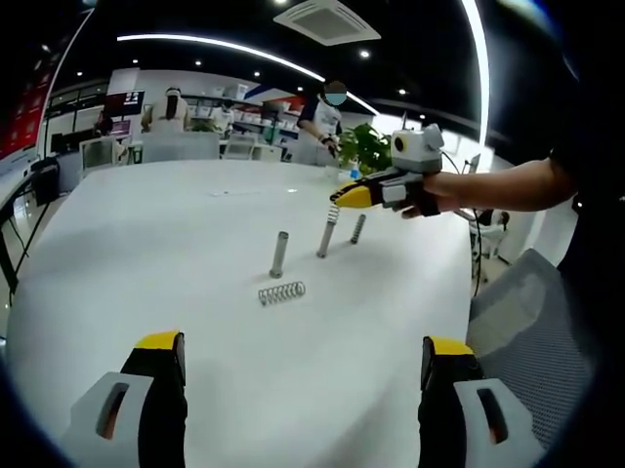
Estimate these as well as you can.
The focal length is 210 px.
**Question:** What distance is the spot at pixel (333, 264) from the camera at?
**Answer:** It's roughly 306 mm from the lens.

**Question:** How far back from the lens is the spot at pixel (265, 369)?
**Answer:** Around 139 mm.

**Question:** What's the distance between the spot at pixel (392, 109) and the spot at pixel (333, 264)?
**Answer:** Just about 5652 mm.

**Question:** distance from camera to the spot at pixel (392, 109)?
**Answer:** 4245 mm from the camera.

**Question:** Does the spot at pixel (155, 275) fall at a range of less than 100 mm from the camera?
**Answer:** no

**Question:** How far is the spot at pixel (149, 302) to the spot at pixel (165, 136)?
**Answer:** Close to 1043 mm.

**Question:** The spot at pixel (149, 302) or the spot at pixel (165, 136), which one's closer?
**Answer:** The spot at pixel (149, 302) is nearer the lens.

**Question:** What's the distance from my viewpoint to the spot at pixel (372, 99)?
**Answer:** The spot at pixel (372, 99) sits about 4229 mm away.

